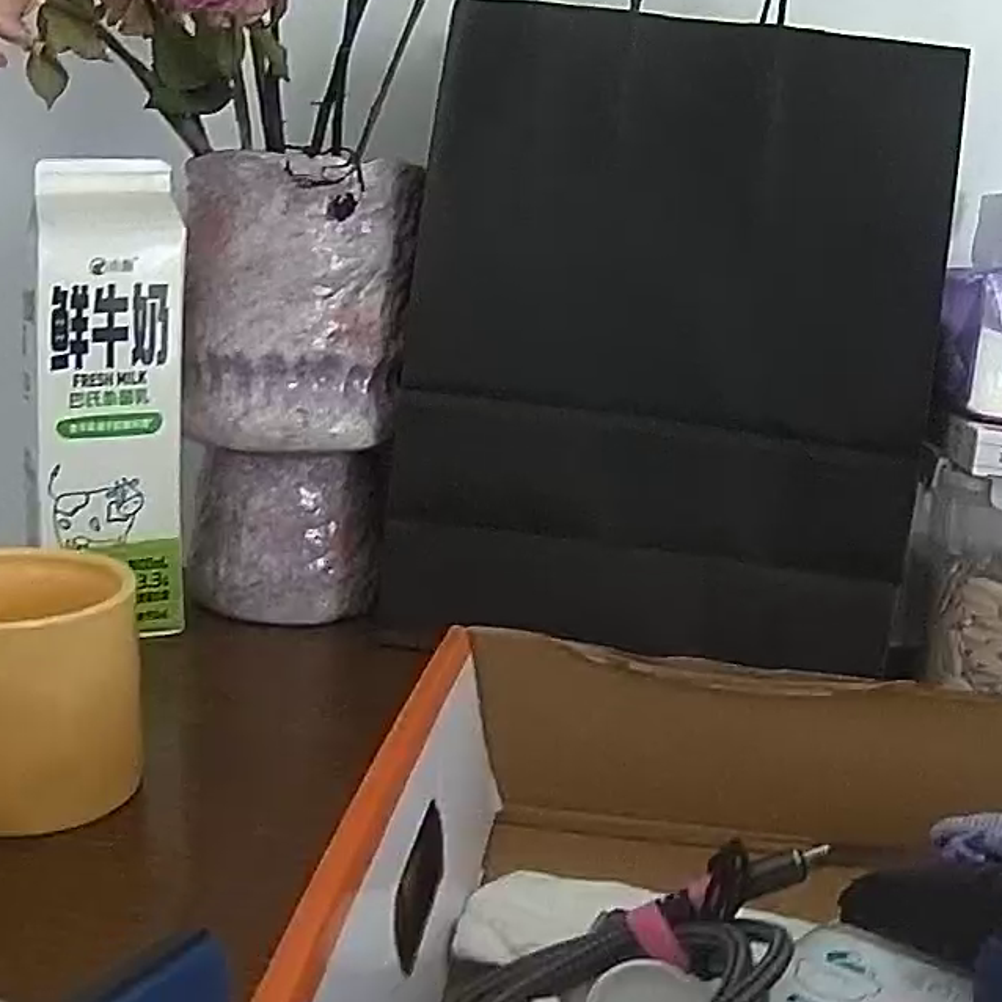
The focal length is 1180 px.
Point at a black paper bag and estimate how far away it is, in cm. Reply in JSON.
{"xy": [685, 233], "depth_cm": 52.9}
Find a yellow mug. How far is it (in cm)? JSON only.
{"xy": [3, 709], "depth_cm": 34.1}
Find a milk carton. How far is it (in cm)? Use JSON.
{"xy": [109, 226], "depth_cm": 48.8}
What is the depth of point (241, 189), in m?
0.512
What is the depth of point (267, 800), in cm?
41.2
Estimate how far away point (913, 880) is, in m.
0.293
